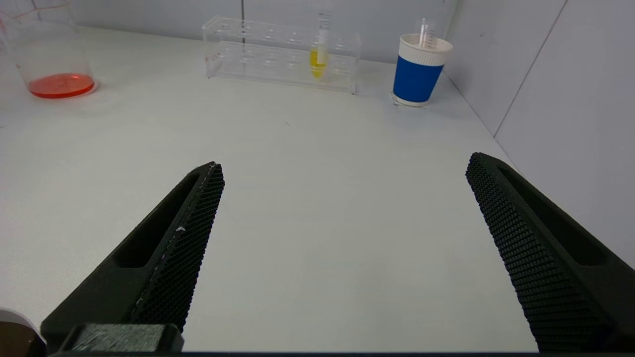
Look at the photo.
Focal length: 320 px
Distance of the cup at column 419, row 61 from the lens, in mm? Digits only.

457

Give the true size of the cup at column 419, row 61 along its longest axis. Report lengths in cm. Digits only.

8.9

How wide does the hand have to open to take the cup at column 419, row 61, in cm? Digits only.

6.3

